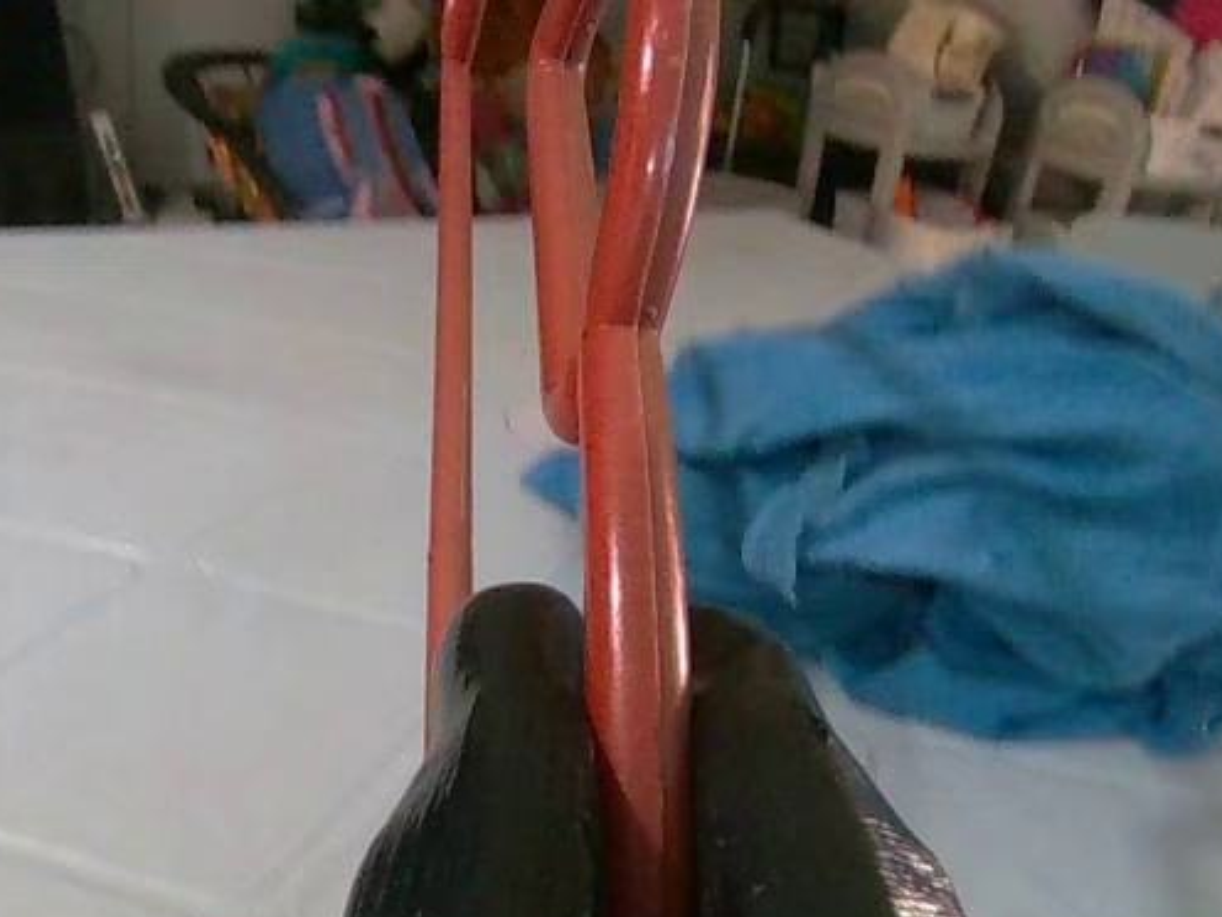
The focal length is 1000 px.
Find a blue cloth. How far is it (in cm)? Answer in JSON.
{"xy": [1018, 494], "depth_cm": 24.3}
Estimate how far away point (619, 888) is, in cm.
6.8
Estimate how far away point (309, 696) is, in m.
0.265
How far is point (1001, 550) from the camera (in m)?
0.241
